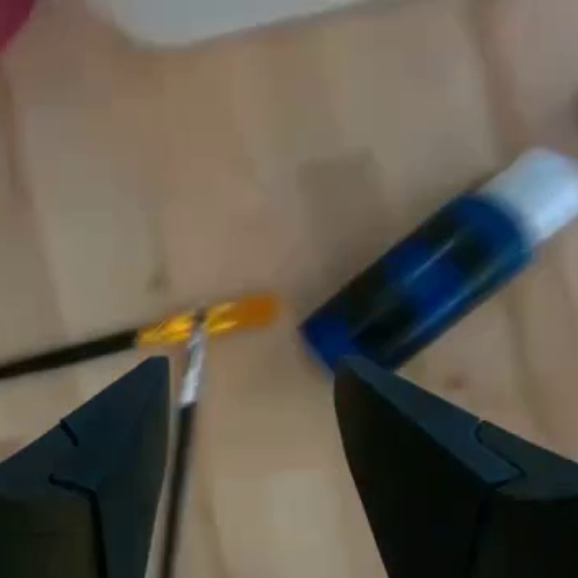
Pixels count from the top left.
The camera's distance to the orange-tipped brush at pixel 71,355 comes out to 216 mm.
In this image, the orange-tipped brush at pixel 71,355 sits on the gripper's left.
